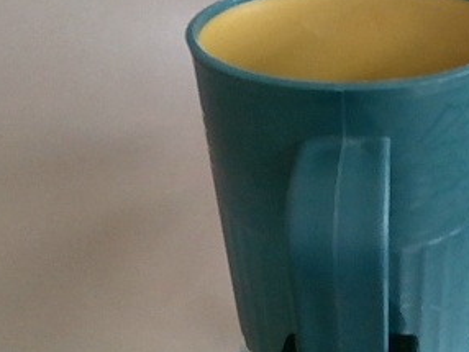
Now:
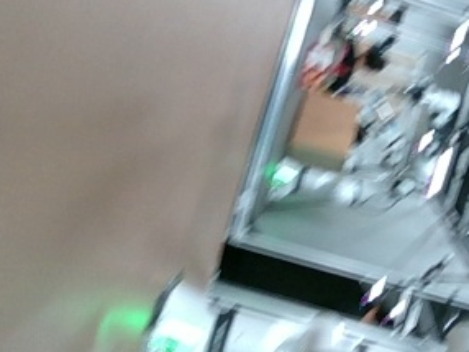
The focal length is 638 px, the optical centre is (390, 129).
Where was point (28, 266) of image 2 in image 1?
out of view
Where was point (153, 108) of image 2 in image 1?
[146, 154]
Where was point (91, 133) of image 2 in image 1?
[51, 181]
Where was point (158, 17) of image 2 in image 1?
[119, 41]
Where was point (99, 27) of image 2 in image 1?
[22, 45]
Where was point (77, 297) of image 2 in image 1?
out of view
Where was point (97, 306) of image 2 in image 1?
out of view
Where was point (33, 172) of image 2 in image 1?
out of view
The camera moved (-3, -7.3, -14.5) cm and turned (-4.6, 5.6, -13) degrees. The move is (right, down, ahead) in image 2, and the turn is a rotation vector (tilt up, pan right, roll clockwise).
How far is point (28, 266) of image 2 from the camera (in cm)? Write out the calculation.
In image 1: out of view, so can't triangulate
Depth by eye ≈ 59.8 cm
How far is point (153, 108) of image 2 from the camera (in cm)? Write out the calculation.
In image 1: (146, 154)
Lens distortion: small
Without the rotation = (146, 154) rotated by (4.6, -5.6, 13) degrees = (78, 38)
Parallax in x = 78 - 153 = -75 px
Pixels from centre = 78 - 390 = -312 px
Depth = (focal length · move right - pixels from centre · move ahead) / parallax = (638 · (-3) - (-312) · (-14.5)) / (-75) = (-1914 - 4524) / (-75) = -6438 / (-75) = 85.8 cm
